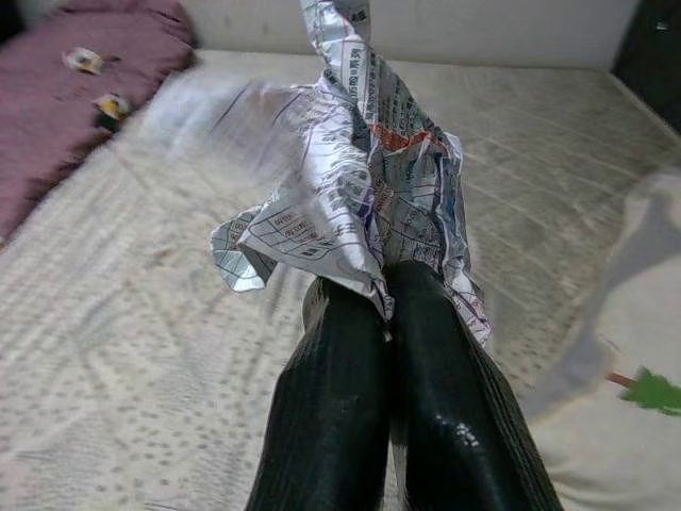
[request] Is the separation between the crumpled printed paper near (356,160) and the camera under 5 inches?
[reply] yes
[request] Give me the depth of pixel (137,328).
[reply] 21.1 inches
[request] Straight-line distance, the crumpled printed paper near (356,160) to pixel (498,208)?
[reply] 27.5 inches
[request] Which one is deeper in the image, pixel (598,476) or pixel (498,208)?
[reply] pixel (498,208)
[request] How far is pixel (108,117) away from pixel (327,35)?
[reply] 38.7 inches
